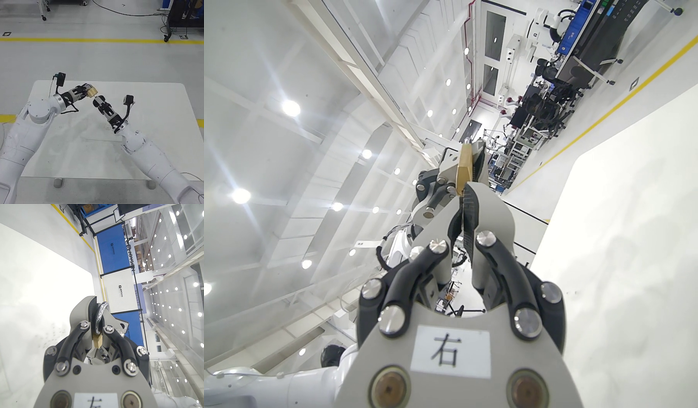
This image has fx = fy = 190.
Compute the depth of pixel (598,92) in camera coordinates. Use m.
=> 2.81 meters
For my depth test, please say which of pixel (559,91) and the tabletop at pixel (629,193) is the farther object.
=> pixel (559,91)
Is pixel (569,331) nearer the camera than pixel (260,69), or is it the reverse?
=> pixel (569,331)
How far away does pixel (614,55) sit from the point where this was shot? Use m.
=> 2.57 meters
What is the distance between the camera and pixel (551,168)? Use m.
=> 3.45 meters
Find out if pixel (331,326) is farther than 2 meters from the camera
Answer yes or no.
=> yes
How far do you reckon pixel (551,168) is from the tabletop at pixel (629,193)? Use m.
=> 3.58 meters
